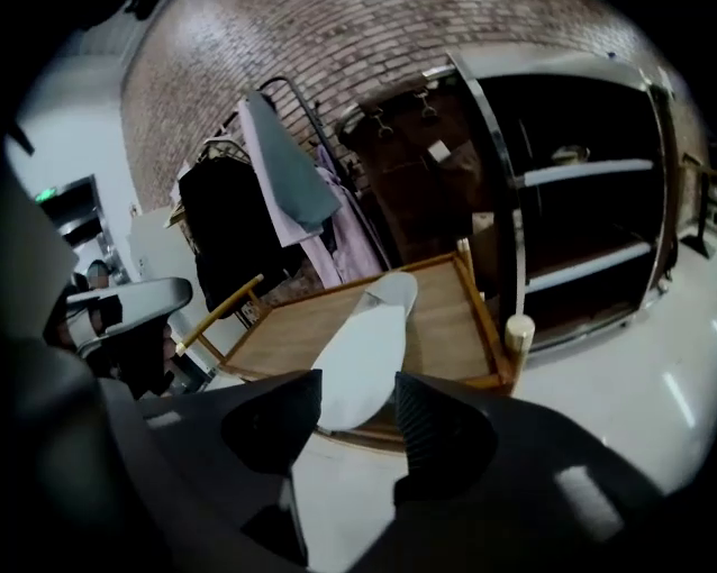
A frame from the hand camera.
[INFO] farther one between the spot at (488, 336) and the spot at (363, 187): spot at (363, 187)
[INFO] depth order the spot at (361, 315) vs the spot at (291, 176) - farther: spot at (291, 176)
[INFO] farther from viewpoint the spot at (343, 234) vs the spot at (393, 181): spot at (343, 234)
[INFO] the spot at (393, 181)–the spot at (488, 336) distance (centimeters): 35.3
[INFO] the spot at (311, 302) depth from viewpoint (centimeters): 49.4
